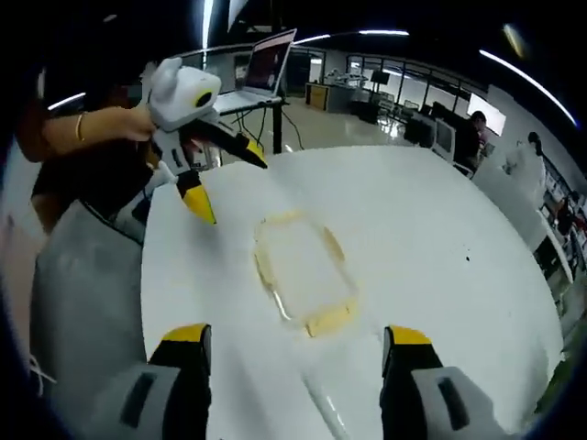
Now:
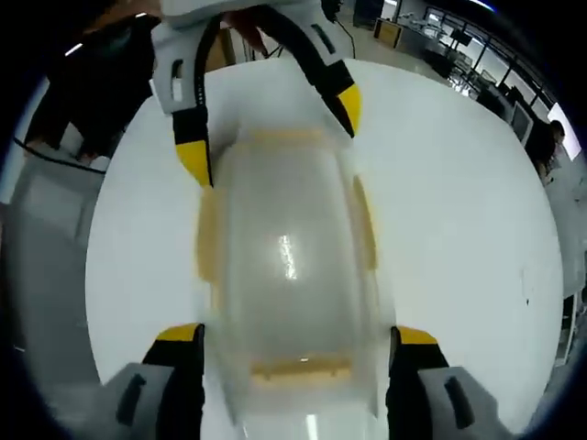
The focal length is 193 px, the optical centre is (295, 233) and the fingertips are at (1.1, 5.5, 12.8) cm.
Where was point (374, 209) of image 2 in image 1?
[343, 243]
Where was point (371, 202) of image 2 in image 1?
[339, 239]
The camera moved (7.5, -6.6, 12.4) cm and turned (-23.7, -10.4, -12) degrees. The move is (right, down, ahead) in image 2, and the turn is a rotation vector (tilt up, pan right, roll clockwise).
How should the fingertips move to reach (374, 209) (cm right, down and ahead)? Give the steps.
In image 1: (343, 243)
Lens distortion: too large to triangulate
Depth by eye ≈ 14.5 cm
Right of the camera ≈ 6.3 cm
Down from the camera ≈ -1.9 cm
Offset = (right, down, depth) - fingertips = (6.3, -1.9, 14.5) - (1.1, 5.5, 12.8) = (5.2, -7.4, 1.7) cm
Is that point where the fingertips would close? no
